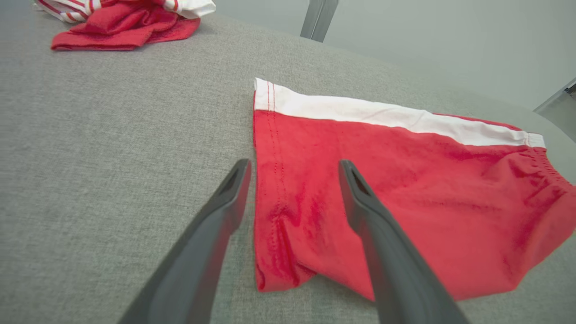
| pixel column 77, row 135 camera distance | 143 millimetres |
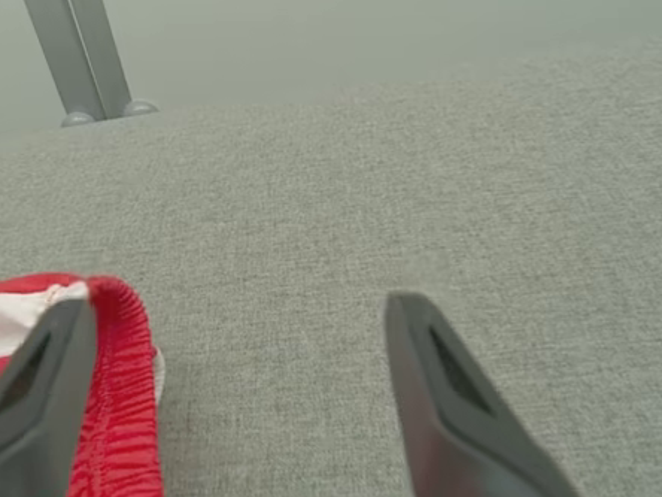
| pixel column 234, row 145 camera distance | 361 millimetres |
